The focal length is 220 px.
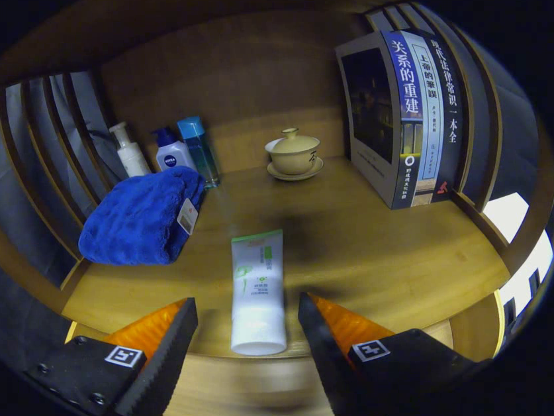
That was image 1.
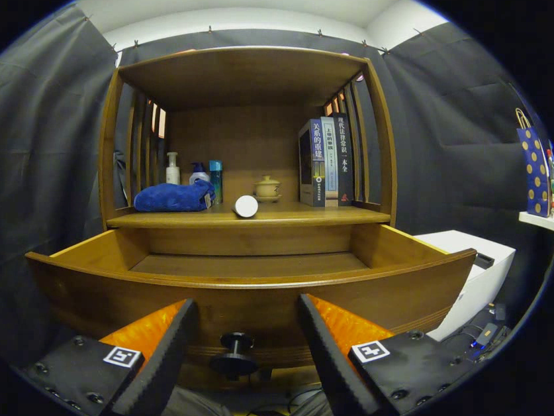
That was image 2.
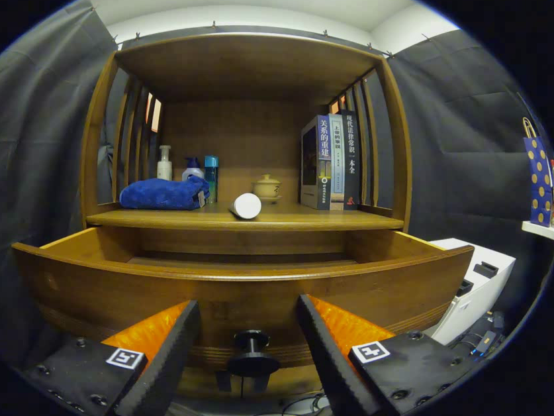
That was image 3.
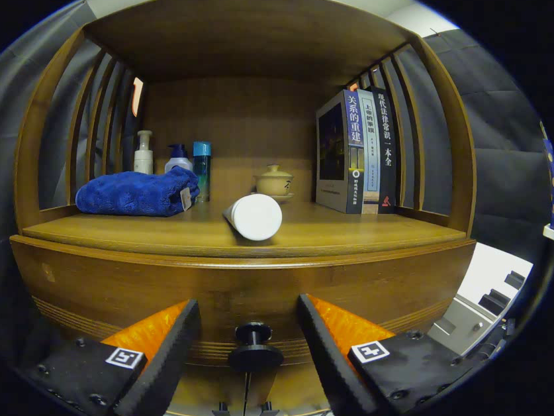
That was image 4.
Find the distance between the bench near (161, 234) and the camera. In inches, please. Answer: The depth is 7.1in.
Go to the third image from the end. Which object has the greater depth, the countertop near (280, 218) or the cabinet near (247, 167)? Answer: The cabinet, I'd say.
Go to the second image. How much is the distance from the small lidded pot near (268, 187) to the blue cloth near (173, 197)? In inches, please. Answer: Around 10.9in.
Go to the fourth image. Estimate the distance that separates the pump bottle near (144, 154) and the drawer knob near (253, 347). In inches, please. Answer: About 19.4in, straight-line.
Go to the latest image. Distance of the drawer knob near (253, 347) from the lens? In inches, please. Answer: About 4.0in from the camera.
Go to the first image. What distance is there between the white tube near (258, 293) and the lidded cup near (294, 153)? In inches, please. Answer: Somewhere around 9.0in.
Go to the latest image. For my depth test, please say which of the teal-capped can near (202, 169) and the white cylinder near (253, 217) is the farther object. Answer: I'd go with the teal-capped can.
